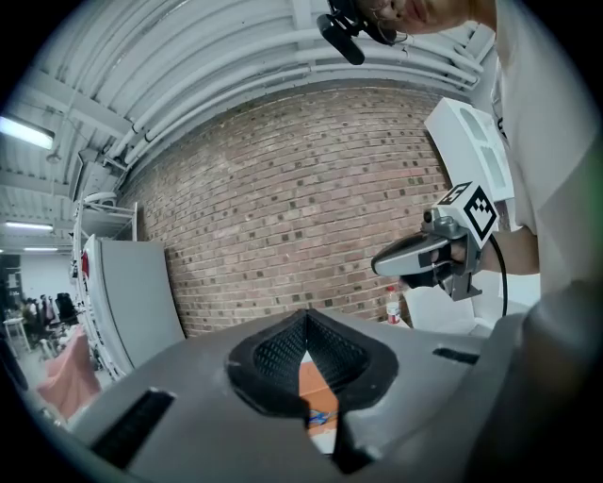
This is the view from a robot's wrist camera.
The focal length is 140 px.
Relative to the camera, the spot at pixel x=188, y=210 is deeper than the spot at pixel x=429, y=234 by 740mm.
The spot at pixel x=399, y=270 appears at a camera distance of 164mm.
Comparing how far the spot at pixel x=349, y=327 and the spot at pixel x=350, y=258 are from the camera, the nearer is the spot at pixel x=349, y=327.
